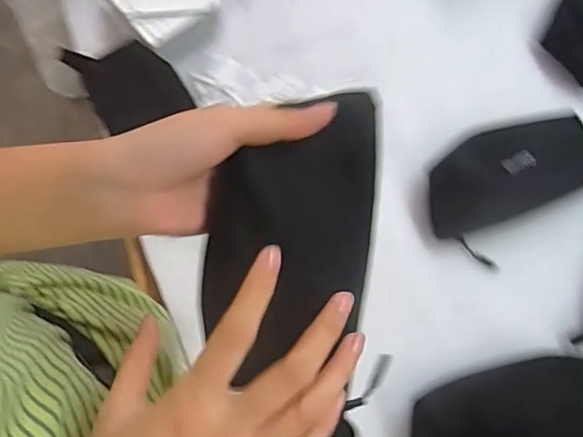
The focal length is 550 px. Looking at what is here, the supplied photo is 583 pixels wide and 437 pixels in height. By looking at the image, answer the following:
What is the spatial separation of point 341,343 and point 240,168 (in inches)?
5.08

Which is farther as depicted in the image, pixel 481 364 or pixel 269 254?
pixel 481 364

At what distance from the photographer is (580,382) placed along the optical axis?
49.1 cm

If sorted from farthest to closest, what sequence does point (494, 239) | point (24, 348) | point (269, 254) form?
point (494, 239), point (24, 348), point (269, 254)

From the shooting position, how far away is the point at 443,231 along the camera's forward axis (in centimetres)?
57.4

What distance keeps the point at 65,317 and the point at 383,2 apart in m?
0.504

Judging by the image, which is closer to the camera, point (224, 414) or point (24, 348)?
point (224, 414)

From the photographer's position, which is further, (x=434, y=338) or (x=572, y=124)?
(x=572, y=124)

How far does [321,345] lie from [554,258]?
1.309 ft

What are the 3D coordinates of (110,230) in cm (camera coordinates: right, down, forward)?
(-10.0, 0.8, 30.0)

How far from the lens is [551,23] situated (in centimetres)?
65.7

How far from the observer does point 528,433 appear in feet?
1.569

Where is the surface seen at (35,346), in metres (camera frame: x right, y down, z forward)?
(-0.147, 0.074, 0.302)

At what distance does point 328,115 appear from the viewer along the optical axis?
298 millimetres

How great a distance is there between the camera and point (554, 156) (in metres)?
0.582

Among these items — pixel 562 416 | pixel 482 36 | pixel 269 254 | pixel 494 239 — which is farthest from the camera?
pixel 482 36

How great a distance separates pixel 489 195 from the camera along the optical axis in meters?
0.578

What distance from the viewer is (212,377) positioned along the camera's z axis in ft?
0.791

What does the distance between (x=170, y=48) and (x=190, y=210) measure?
0.376m

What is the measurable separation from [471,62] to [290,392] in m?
0.504

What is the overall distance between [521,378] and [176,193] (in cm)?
37.9

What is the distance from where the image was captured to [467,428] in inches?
19.15

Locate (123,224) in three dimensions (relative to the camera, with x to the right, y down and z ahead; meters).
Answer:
(-0.092, 0.004, 0.298)
